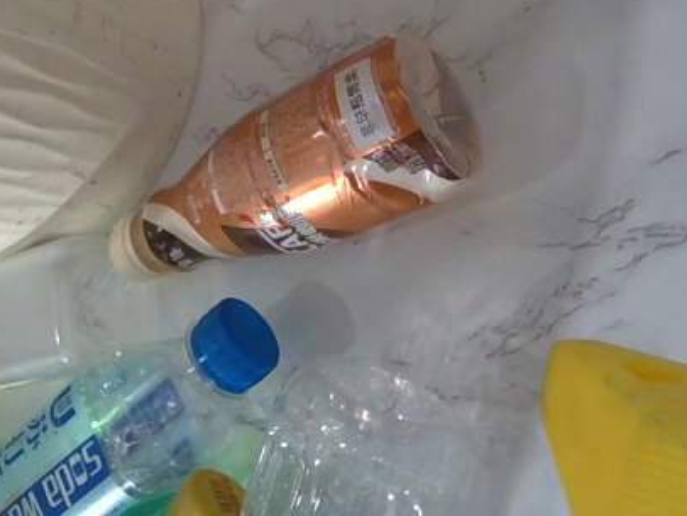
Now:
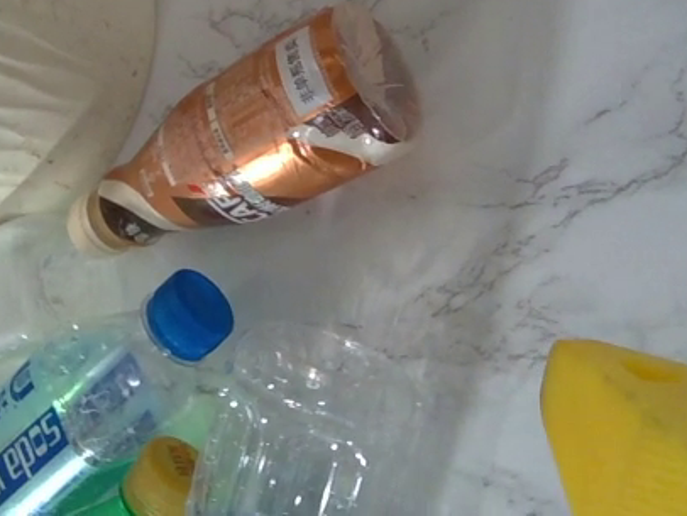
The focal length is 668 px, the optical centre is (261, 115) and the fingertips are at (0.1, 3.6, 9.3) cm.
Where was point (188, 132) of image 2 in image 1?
[240, 161]
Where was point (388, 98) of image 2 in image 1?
[447, 132]
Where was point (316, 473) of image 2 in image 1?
out of view
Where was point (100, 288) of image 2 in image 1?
[141, 312]
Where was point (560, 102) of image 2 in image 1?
[627, 140]
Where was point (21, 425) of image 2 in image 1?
[61, 452]
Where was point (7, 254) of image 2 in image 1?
[47, 274]
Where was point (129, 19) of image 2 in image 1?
[176, 39]
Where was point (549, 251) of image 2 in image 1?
[613, 295]
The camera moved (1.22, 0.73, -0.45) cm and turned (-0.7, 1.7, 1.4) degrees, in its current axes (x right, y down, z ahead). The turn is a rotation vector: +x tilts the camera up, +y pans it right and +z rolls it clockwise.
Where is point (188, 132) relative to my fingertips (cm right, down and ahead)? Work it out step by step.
Match in image 1: (240, 161)
Lens distortion: small
With the camera's turn undone = (240, 161) rotated by (0.7, -1.7, -1.4) degrees = (221, 154)
Parallax in x = 221 − 188 = 33 px
Pixels from centre = 221 − 261 = -40 px
Depth = (focal length × move right − pixels from centre × move ahead) / parallax = (668 × 1.22 − (-40) × (-0.45)) / 33 = (814.96 − 18) / 33 = 796.96 / 33 = 24.2 cm
Right of the camera = (x − centre x) × depth / focal length = (188 − 261) × 24.2 / 668 = -2.6 cm
Down from the camera = (y − centre y) × depth / focal length = (132 − 115) × 24.2 / 668 = 0.6 cm
Offset = (right, down, depth) − fingertips = (-2.6, 0.6, 24.2) − (0.1, 3.6, 9.3) = (-2.7, -3.0, 14.9) cm
Between the fingers? no
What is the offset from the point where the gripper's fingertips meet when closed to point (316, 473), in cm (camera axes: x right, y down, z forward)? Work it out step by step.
Match in image 1: out of view, so can't triangulate
Depth ≈ 24.9 cm
Right of the camera ≈ 2.0 cm
Down from the camera ≈ 13.5 cm
Offset = (right, down, depth) − fingertips = (2.0, 13.5, 24.9) − (0.1, 3.6, 9.3) = (1.9, 9.9, 15.6) cm
Between the fingers? no
